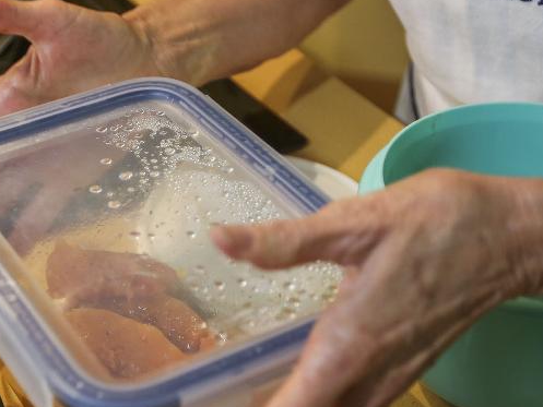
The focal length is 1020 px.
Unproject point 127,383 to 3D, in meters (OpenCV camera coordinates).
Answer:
(-0.06, 0.08, 0.45)

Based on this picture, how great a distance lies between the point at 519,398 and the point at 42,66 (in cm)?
42

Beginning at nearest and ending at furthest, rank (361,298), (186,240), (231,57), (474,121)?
(361,298)
(186,240)
(474,121)
(231,57)

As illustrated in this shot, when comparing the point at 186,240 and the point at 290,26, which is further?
the point at 290,26

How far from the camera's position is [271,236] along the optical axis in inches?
17.9

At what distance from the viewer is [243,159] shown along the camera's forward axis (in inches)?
23.3

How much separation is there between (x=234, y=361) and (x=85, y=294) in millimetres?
113

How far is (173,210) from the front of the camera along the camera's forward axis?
0.58 m

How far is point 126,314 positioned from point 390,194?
0.51 ft

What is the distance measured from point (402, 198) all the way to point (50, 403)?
0.62 ft

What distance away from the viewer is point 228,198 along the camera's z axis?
58 centimetres

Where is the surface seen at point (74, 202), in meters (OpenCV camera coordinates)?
(-0.11, 0.00, 0.58)

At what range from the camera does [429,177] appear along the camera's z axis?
1.65ft

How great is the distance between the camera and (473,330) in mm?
601

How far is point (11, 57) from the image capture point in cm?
104

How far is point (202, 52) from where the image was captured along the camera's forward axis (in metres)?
0.90

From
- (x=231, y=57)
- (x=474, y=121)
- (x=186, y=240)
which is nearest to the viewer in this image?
(x=186, y=240)

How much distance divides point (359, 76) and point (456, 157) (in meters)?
0.59

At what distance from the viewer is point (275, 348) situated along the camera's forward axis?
1.55 ft

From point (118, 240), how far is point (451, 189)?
0.18m

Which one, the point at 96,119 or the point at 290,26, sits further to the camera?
the point at 290,26

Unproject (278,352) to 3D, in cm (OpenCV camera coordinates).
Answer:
(0, 7, 47)
